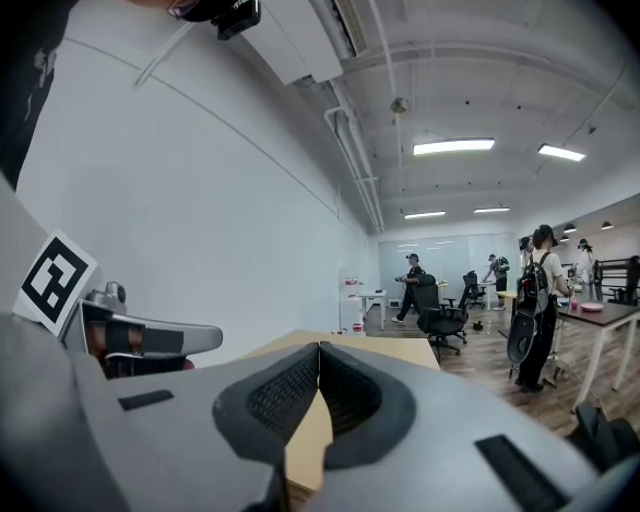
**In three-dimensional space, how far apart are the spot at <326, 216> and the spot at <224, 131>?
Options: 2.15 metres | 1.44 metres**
1.44 metres

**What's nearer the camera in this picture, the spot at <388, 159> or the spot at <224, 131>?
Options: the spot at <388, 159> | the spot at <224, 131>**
the spot at <224, 131>

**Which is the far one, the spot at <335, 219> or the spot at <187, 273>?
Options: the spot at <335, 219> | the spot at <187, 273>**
the spot at <335, 219>

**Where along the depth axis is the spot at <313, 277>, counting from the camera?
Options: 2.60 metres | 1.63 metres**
1.63 metres

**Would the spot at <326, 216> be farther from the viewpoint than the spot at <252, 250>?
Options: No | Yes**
Yes

